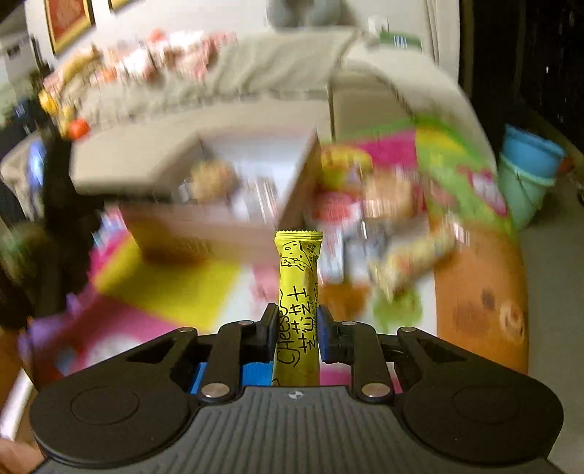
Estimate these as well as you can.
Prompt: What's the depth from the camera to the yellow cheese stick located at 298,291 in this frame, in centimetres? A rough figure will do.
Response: 13 cm

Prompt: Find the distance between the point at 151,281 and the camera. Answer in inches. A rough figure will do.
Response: 11 in

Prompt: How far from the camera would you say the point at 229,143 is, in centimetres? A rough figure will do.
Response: 39 cm

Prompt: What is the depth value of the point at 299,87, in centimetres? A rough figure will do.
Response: 94 cm

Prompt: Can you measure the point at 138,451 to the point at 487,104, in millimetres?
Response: 1002 mm

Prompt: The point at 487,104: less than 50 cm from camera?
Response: no

